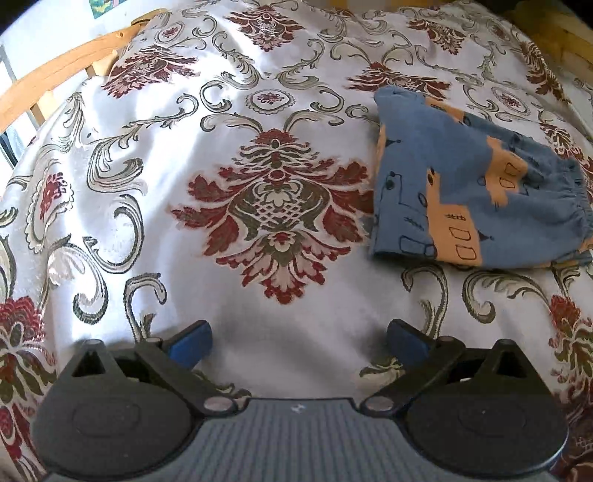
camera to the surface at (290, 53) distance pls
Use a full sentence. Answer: In camera coordinates, the surface at (290, 53) has a depth of 40.1 centimetres.
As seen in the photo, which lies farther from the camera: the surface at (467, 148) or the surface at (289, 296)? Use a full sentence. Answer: Between the surface at (467, 148) and the surface at (289, 296), the more distant from the lens is the surface at (467, 148).
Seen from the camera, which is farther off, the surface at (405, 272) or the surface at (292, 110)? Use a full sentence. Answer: Comparing the surface at (292, 110) and the surface at (405, 272), the more distant object is the surface at (292, 110).
